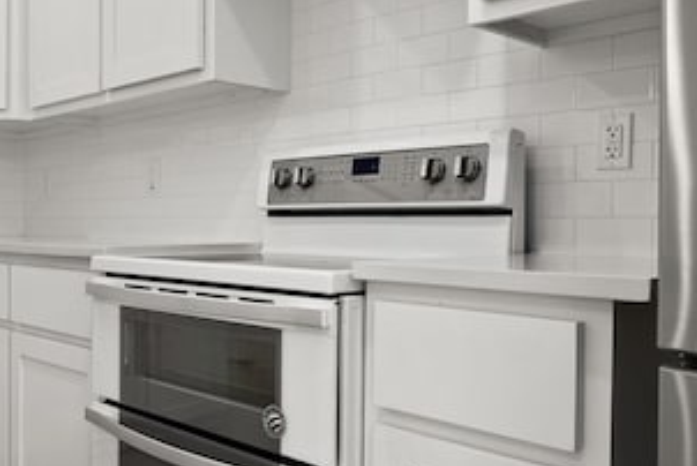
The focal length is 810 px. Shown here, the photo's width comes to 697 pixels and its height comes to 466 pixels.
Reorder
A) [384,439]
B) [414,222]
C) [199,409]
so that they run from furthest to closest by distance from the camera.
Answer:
[414,222] > [199,409] > [384,439]

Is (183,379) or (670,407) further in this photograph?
(183,379)

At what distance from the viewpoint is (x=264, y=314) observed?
148 centimetres

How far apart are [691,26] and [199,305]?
3.23 feet

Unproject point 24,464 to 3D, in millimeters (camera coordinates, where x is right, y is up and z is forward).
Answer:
(-986, -709, 2358)

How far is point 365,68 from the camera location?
89.9 inches

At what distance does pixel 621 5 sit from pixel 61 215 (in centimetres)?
253

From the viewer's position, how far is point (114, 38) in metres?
2.57

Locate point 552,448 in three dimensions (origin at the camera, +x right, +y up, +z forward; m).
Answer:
(0.27, -0.30, 1.18)

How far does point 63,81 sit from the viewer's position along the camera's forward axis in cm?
283

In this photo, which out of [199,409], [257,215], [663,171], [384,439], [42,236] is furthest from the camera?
[42,236]

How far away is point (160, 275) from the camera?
172 centimetres

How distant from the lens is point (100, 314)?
1.90 metres

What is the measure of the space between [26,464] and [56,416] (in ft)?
0.81

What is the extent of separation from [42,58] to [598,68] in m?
2.03

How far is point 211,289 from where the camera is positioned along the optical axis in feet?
5.27

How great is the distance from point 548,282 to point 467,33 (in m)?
1.06

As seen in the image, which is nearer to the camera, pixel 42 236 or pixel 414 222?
pixel 414 222

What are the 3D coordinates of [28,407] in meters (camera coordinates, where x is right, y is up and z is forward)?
(-0.97, -0.53, 2.35)

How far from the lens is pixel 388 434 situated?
1378 mm

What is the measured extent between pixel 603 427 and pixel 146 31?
1.84 meters

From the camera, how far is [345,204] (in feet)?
6.97

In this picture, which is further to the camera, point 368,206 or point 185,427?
point 368,206
